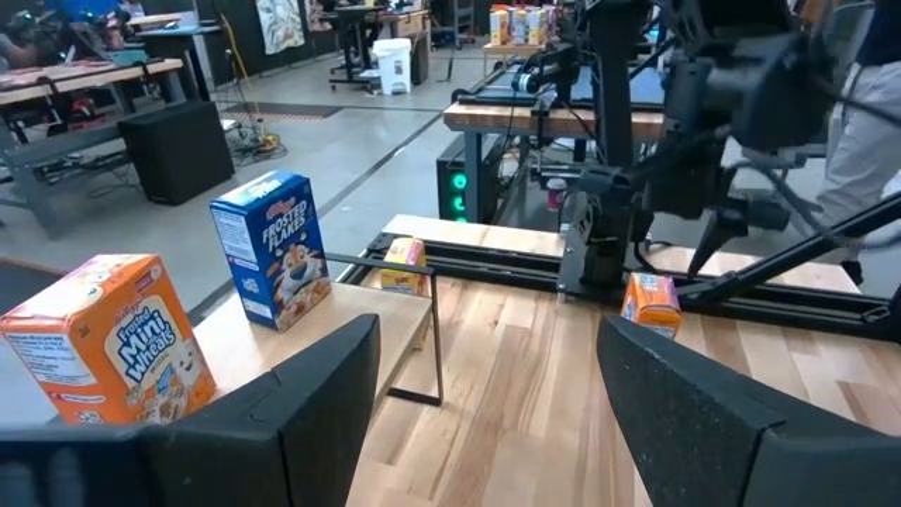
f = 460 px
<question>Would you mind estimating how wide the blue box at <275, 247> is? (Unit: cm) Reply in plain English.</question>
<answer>The real width of the blue box at <275, 247> is roughly 7.9 centimetres.</answer>
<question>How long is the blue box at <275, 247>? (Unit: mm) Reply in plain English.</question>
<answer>In real life, the blue box at <275, 247> is about 128 millimetres long.</answer>
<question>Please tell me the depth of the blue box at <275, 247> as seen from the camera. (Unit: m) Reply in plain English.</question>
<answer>Seen from the camera, the blue box at <275, 247> lies at a depth of 0.373 metres.</answer>
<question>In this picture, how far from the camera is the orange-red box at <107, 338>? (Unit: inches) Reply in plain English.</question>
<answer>The depth of the orange-red box at <107, 338> is 9.9 inches.</answer>
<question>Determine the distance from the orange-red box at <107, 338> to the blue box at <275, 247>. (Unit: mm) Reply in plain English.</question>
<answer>The direct distance between the orange-red box at <107, 338> and the blue box at <275, 247> works out to 140 millimetres.</answer>
